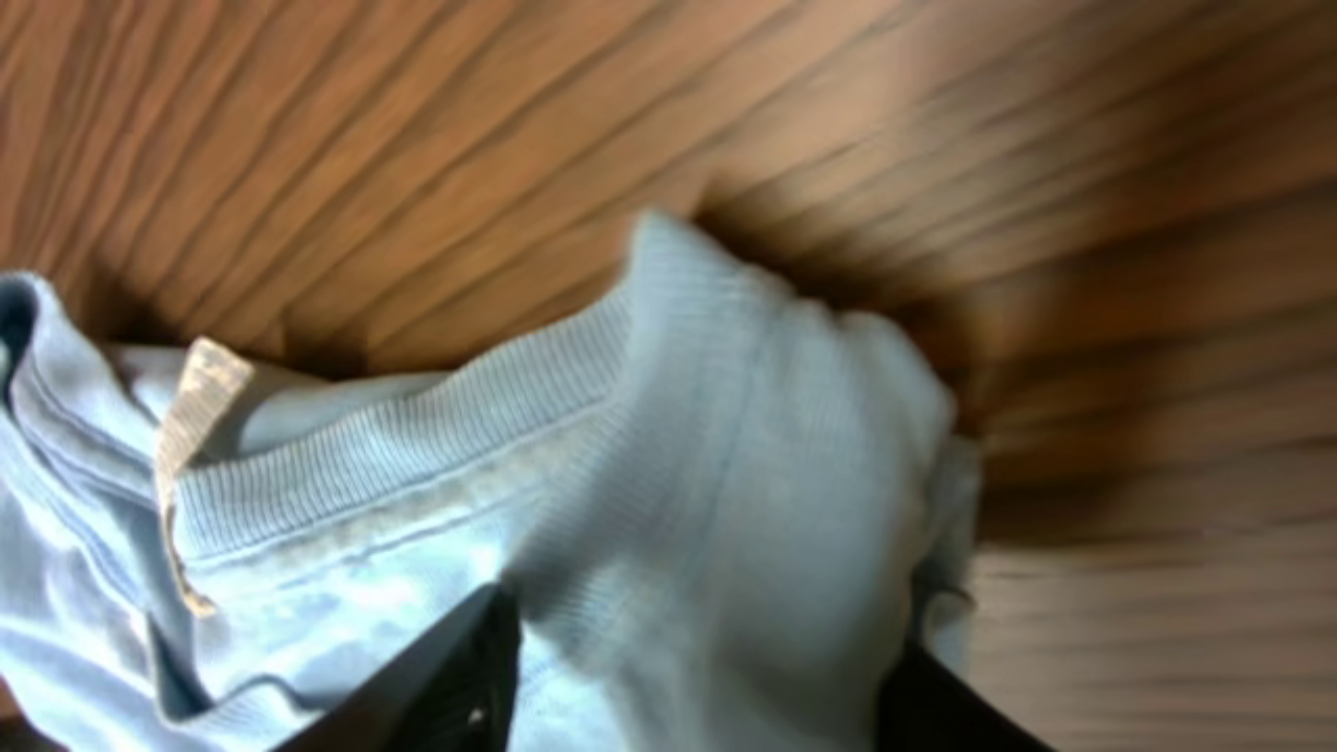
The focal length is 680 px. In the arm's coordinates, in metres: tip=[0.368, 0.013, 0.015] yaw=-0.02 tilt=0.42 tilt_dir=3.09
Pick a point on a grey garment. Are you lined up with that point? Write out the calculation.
Grey garment: pixel (684, 462)
Spot straight below the gripper: (661, 621)
Error right in the image: about 0.000 m
Error up in the image: about 0.022 m
Image right, in the arm's axes = (cos(yaw), sin(yaw)) = (cos(-0.02), sin(-0.02)) = (1.000, -0.020)
Image up, in the arm's axes = (-sin(yaw), cos(yaw)) = (0.020, 1.000)
Move = error right * image right + error up * image up = 0.000 * (1.000, -0.020) + 0.022 * (0.020, 1.000) = (0.000, 0.022) m
New position = tip + move = (0.368, 0.013) + (0.000, 0.022) = (0.368, 0.035) m
Distance to move = sqrt(0.000^2 + 0.022^2) = 0.022 m
Lined up (within 0.02 m)? 0.022 >= 0.02, so no
